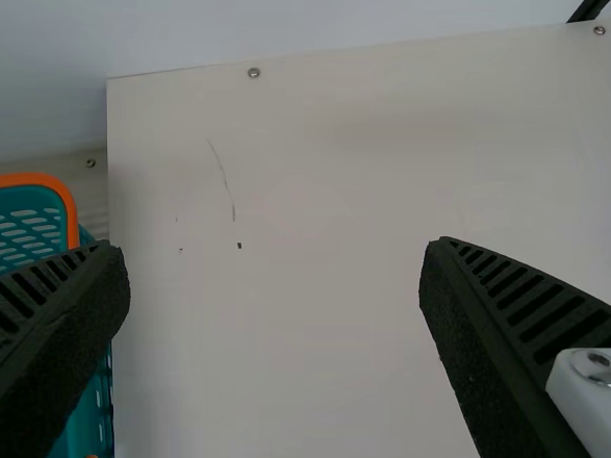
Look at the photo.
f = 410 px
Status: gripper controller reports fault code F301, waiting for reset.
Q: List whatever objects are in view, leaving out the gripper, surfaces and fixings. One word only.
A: Basket
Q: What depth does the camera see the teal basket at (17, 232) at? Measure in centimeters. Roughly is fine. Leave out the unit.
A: 45
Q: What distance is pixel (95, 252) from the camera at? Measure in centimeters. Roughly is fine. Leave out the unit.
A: 10
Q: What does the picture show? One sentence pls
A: A pale, mostly bare surface with a few dark marks and screws along its edge, seen between two ridged black gripper fingers, with part of a teal basket with an orange rim on the left.
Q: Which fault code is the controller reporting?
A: Fault code F301
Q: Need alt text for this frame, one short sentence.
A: Black gripper fingers over a scuffed white panel, with a teal and orange basket at the left.
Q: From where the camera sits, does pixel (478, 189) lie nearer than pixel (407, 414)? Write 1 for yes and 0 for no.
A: 0
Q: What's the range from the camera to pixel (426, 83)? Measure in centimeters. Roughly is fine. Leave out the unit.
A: 48
